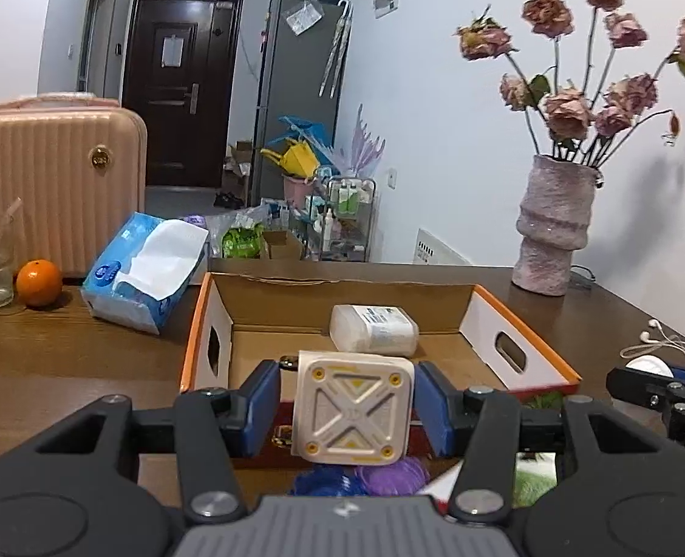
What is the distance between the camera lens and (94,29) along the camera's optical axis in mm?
3187

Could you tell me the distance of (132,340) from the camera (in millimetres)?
460

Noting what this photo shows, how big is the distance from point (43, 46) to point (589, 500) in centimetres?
303.3

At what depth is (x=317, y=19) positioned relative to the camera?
2784mm

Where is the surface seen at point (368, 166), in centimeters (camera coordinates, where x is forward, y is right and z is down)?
(238.2, 14.1, -59.8)

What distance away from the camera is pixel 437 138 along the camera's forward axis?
1.655m

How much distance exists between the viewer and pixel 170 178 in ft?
15.079

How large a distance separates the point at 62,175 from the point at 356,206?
1710 mm

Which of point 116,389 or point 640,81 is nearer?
point 116,389

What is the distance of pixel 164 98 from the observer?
425.7 cm

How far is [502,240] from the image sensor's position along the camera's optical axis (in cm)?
126.7

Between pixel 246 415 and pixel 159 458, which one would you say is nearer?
pixel 246 415

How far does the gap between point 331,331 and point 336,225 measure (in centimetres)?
181.4

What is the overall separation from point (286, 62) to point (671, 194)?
2.753m

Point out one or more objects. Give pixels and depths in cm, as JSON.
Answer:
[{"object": "open red cardboard box", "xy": [528, 350], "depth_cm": 43.9}, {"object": "tissue pack", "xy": [146, 270], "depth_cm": 47.6}, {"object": "pink suitcase", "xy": [48, 183], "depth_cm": 49.4}, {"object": "white bottle", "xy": [373, 329], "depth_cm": 47.8}, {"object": "cream square block", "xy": [351, 411], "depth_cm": 14.4}]

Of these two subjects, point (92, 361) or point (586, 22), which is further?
point (586, 22)

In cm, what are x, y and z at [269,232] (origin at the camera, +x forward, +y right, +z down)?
(269.3, -43.6, -27.5)

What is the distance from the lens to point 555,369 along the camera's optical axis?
39.0 centimetres
